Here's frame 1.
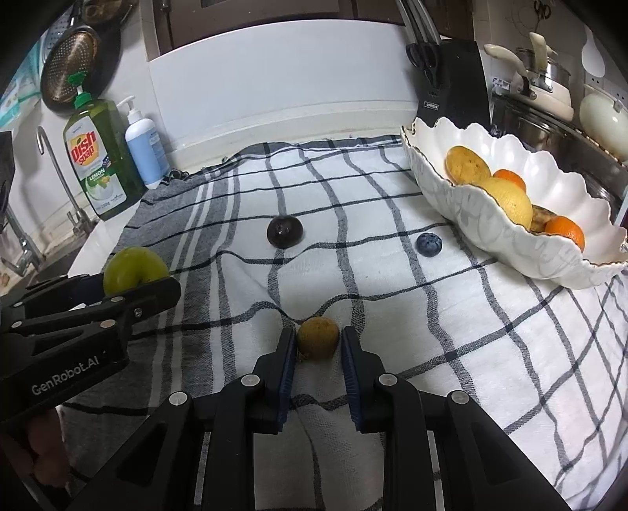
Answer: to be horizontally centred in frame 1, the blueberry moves left.
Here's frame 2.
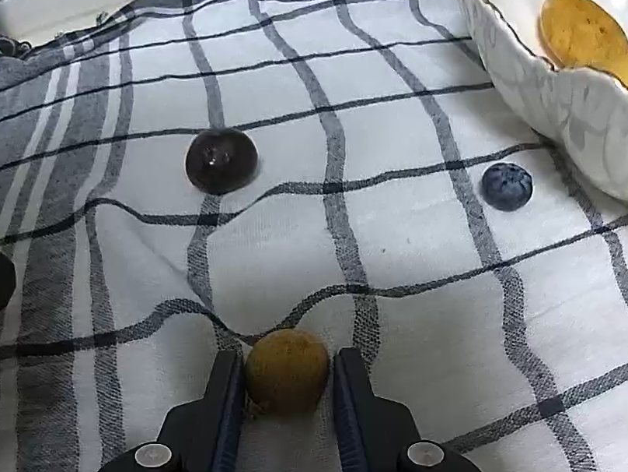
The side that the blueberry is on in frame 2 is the right.
